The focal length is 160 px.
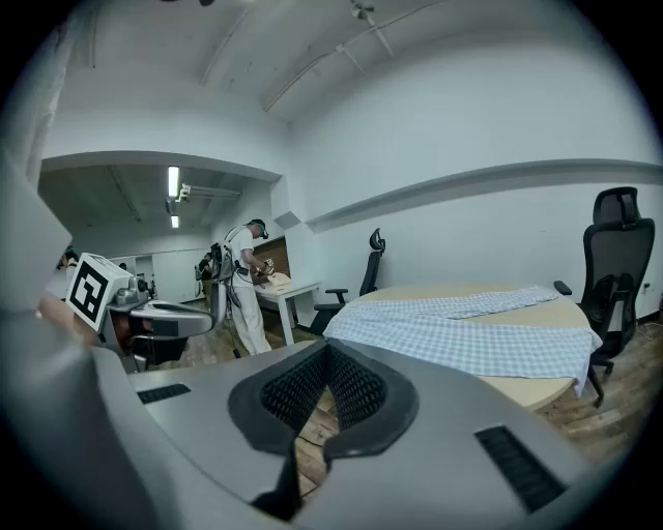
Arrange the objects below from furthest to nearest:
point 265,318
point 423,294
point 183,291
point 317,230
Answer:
point 183,291, point 265,318, point 317,230, point 423,294

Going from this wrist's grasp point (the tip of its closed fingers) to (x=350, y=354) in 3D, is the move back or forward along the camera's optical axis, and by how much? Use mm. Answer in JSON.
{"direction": "back", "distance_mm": 21}

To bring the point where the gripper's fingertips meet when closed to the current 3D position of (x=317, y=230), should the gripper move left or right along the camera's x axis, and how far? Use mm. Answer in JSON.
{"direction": "left", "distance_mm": 147}

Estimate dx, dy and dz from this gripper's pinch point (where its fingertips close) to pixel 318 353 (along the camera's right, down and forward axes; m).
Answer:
(0.000, 0.008, -0.012)

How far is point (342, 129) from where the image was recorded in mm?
1402

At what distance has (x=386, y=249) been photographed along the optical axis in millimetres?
1433

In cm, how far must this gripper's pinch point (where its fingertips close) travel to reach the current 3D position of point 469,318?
54.4

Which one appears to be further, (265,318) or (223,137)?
(265,318)

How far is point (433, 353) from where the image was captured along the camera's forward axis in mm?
301

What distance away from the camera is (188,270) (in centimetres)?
423.6

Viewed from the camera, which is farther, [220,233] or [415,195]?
[220,233]

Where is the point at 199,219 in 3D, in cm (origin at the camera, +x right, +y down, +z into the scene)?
(-452.2, -145.3, 445.3)

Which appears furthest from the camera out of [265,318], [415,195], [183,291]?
[183,291]

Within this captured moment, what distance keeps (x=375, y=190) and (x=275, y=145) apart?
1490 millimetres

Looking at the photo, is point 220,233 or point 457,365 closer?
point 457,365

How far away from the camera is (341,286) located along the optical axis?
1797mm

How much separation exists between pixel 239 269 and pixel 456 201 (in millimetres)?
1898

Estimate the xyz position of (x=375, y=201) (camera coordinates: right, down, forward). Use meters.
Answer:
(0.446, -0.589, 1.445)

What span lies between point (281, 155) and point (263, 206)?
101.9cm

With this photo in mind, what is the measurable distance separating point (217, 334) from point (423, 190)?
3.302m

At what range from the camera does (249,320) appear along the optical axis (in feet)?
4.065

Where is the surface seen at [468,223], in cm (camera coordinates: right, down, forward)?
(108.5, -30.2, 97.4)

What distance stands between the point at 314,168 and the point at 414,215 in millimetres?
1239

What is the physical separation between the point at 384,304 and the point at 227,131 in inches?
86.71

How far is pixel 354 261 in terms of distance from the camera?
1.664 metres

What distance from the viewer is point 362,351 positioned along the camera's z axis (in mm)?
88

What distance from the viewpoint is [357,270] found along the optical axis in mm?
1648
